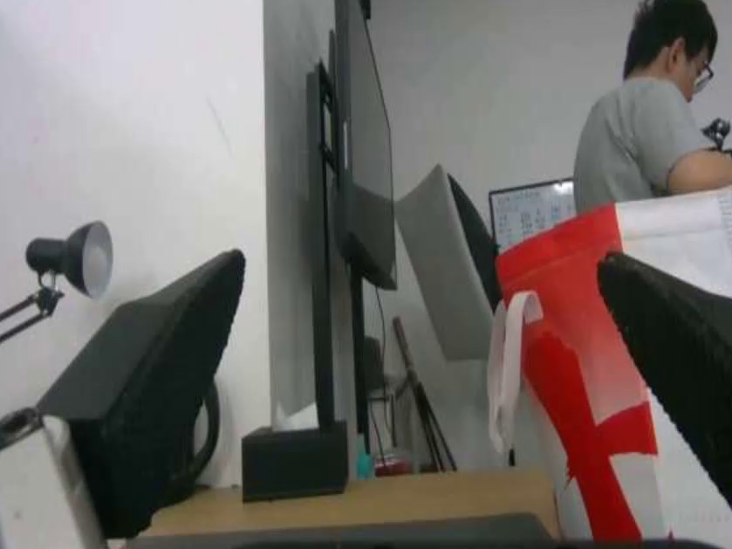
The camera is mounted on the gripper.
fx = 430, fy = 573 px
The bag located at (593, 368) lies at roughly 33.3 cm from the camera.
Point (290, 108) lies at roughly 123.8 cm from the camera.
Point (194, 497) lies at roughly 92.0 cm from the camera.
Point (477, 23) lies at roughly 355.1 cm from the camera.
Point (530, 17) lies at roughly 344.5 cm from the camera.
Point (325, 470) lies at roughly 84.4 cm from the camera.
